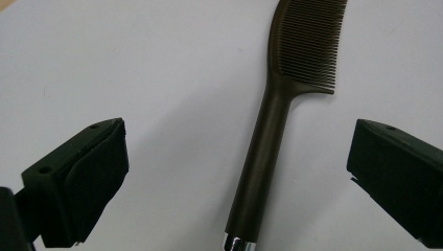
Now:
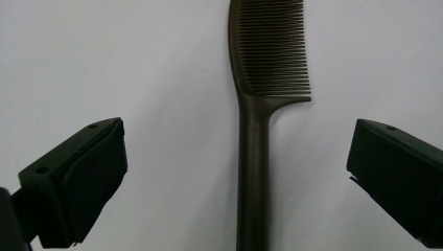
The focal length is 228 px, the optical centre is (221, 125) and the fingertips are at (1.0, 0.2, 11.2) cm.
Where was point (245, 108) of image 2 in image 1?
[271, 84]
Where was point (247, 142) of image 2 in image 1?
[267, 113]
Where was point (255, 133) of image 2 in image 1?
[278, 105]
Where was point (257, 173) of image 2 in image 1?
[269, 144]
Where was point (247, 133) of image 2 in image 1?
[268, 106]
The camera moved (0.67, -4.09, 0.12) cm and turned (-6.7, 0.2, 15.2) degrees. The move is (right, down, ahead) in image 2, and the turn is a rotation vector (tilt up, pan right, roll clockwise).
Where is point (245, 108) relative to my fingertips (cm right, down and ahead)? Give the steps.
In image 1: (271, 84)
Lens distortion: small
Corrected for the turn = (271, 84) rotated by (6.7, -0.2, -15.2) degrees = (255, 44)
Parallax in y = 44 − 108 = -64 px
Pixels from centre = 44 − 125 = -81 px
Depth = (focal length × move down − pixels from centre × move ahead) / parallax = (228 × (-4.09) − (-81) × 0.12) / (-64) = (-932.52 − (-9.72)) / (-64) = -922.8 / (-64) = 14.4 cm
Right of the camera = (x − centre x) × depth / focal length = (245 − 221) × 14.4 / 228 = 1.5 cm
Down from the camera = (y − centre y) × depth / focal length = (108 − 125) × 14.4 / 228 = -1.1 cm
Offset = (right, down, depth) − fingertips = (1.5, -1.1, 14.4) − (1.0, 0.2, 11.2) = (0.5, -1.3, 3.2) cm
If I closed now, would that point be between the fingertips? no
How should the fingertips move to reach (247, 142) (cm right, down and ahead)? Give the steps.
In image 1: (267, 113)
Lens distortion: small
Corrected for the turn = (267, 113) rotated by (6.7, -0.2, -15.2) degrees = (259, 75)
Parallax in y = 75 − 142 = -67 px
Pixels from centre = 75 − 125 = -50 px
Depth = (focal length × move down − pixels from centre × move ahead) / parallax = (228 × (-4.09) − (-50) × 0.12) / (-67) = (-932.52 − (-6)) / (-67) = -926.52 / (-67) = 13.8 cm
Right of the camera = (x − centre x) × depth / focal length = (247 − 221) × 13.8 / 228 = 1.6 cm
Down from the camera = (y − centre y) × depth / focal length = (142 − 125) × 13.8 / 228 = 1.0 cm
Offset = (right, down, depth) − fingertips = (1.6, 1.0, 13.8) − (1.0, 0.2, 11.2) = (0.6, 0.8, 2.6) cm
If I closed now, would that point be between the fingertips? no
